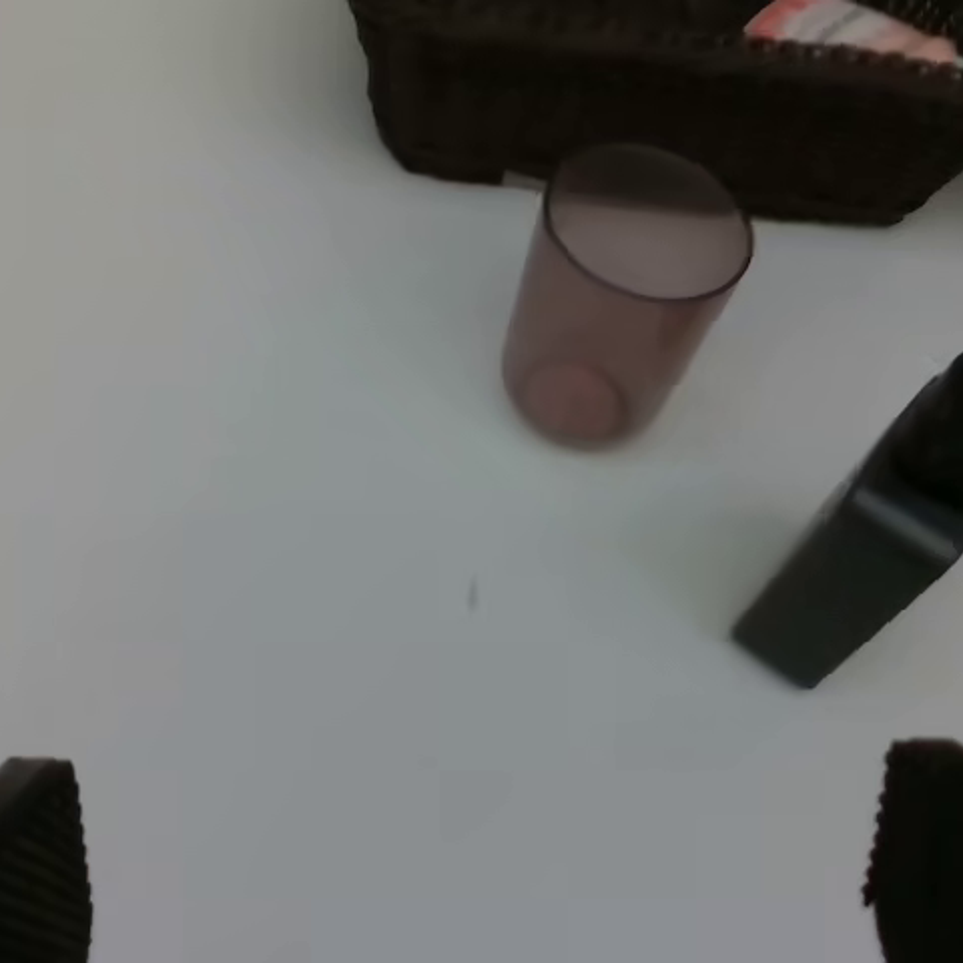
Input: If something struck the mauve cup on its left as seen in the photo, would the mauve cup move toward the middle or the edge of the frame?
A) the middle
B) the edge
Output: B
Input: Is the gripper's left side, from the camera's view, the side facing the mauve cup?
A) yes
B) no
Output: B
